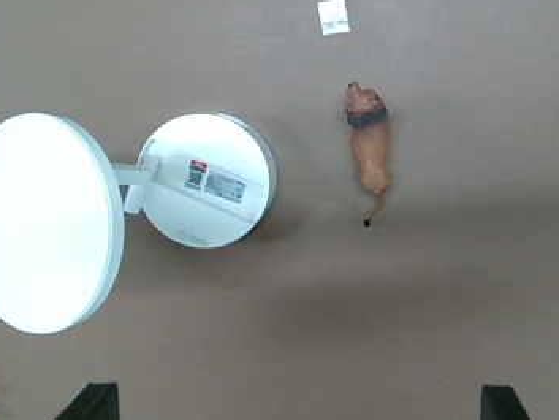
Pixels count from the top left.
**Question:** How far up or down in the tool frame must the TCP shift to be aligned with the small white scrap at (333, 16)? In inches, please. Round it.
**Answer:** 6 up

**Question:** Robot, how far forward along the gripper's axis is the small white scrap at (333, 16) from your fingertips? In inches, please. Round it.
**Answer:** 15

